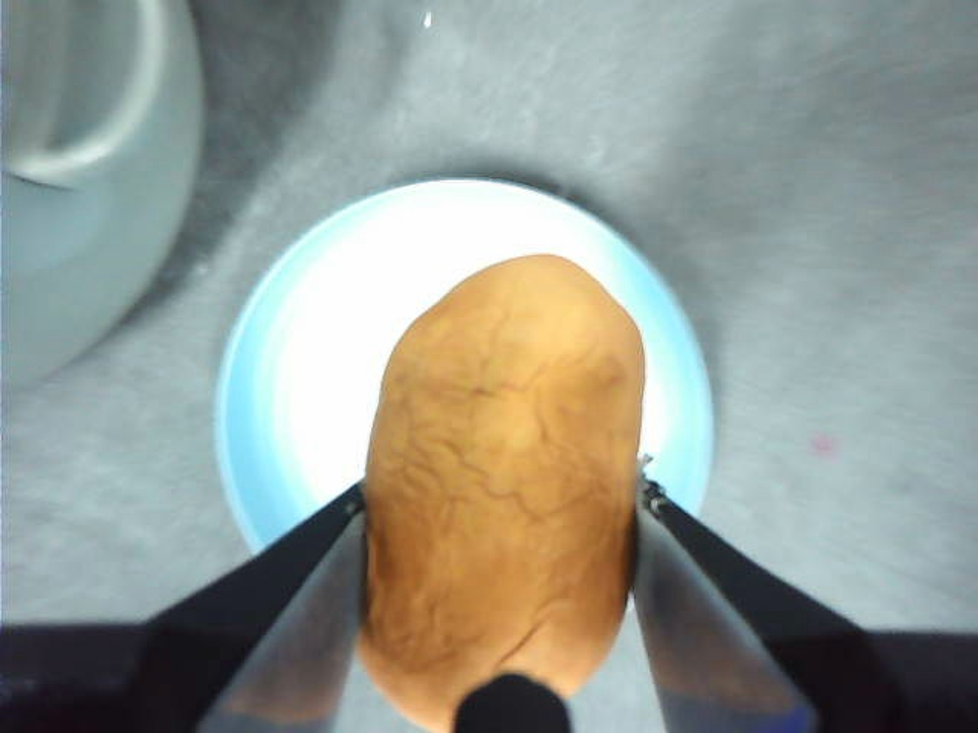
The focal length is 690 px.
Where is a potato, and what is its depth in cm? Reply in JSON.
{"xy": [500, 484], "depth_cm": 10.4}
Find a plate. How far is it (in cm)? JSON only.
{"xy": [324, 319], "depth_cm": 29.3}
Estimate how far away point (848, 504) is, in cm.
29.9
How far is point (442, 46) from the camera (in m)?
0.291
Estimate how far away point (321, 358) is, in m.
0.296
